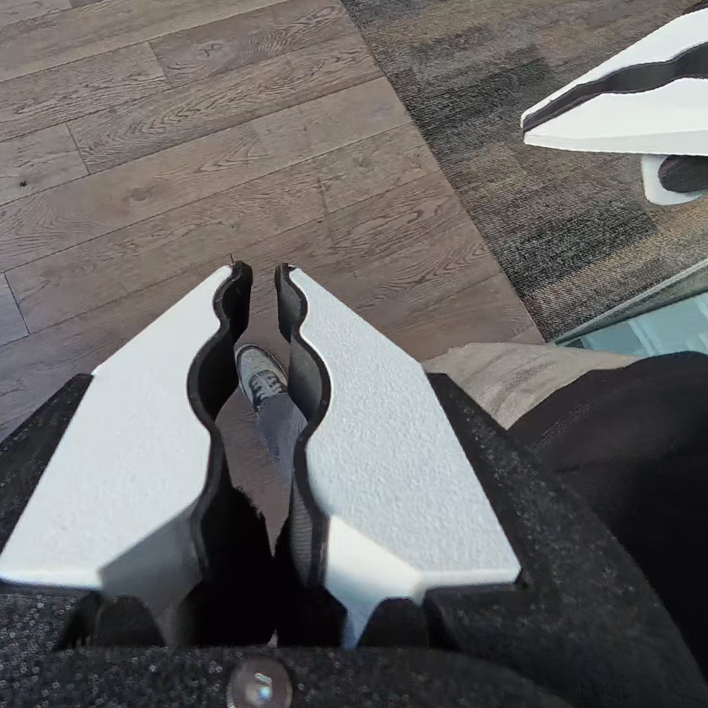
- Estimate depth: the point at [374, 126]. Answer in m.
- It's 1.5 m away.
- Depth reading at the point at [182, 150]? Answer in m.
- Approximately 1.3 m.
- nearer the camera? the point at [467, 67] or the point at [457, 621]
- I'd say the point at [457, 621].
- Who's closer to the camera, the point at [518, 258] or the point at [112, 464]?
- The point at [112, 464], I think.
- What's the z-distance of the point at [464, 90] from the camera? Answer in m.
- Roughly 1.6 m.
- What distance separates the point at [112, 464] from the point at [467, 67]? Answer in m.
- About 1.8 m, straight-line.
